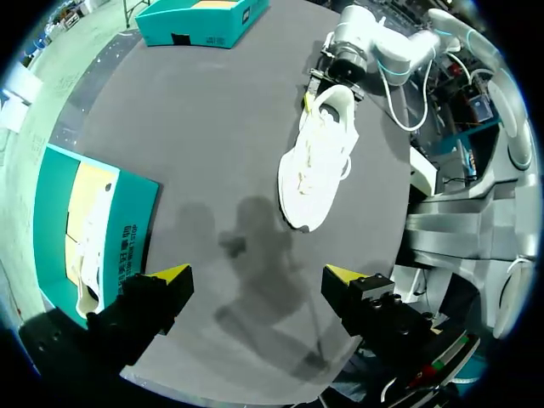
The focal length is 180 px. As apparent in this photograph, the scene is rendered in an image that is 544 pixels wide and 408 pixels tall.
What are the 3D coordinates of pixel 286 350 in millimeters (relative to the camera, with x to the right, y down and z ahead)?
(53, 370, 337)

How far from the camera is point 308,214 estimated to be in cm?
29.2

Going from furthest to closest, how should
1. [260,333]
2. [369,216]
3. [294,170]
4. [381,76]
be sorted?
[381,76]
[369,216]
[260,333]
[294,170]

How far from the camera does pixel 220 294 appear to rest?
32.4cm

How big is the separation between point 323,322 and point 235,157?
0.430 metres

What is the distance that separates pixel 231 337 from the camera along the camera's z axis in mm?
321

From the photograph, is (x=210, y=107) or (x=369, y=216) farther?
(x=369, y=216)

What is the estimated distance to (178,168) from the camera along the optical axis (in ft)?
1.058

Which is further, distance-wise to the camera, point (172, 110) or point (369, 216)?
point (369, 216)

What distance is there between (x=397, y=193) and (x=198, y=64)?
0.631m

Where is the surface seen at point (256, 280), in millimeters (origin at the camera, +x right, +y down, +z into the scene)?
(-19, 155, 336)

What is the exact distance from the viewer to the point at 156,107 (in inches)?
12.44

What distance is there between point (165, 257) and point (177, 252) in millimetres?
32

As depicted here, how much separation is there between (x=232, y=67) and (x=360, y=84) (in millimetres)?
377

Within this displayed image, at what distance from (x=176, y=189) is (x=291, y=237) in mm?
247

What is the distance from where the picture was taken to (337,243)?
0.365 meters

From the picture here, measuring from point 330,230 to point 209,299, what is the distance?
292mm

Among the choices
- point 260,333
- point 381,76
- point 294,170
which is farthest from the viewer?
point 381,76

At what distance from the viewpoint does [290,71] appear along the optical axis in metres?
0.368

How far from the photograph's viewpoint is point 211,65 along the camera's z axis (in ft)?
1.110

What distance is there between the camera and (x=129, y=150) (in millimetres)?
303

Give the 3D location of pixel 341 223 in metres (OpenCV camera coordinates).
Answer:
(0.165, 0.043, 0.368)

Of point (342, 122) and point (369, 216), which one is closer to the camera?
point (342, 122)
